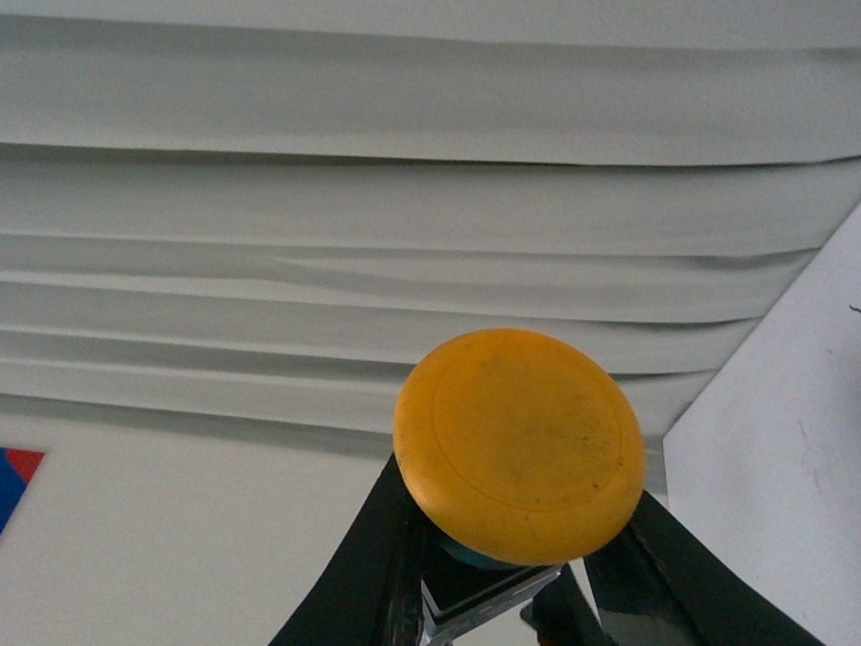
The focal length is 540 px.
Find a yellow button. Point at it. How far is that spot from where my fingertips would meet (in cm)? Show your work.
Where the fingertips would meet: pixel (473, 450), depth ≈ 10.0 cm
Yellow button: pixel (521, 454), depth ≈ 7.1 cm
Ahead = object depth - fingertip depth = 7.1 - 10.0 = -2.9 cm
Right of the fingertips ≈ 0.4 cm
Down from the fingertips ≈ -0.6 cm
Distance = √(ahead² + right² + down²) = √((-2.9)² + 0.4² + (-0.6)²) = 3.0 cm
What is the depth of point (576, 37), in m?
0.32
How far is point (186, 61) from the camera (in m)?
0.35
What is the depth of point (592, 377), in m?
0.08
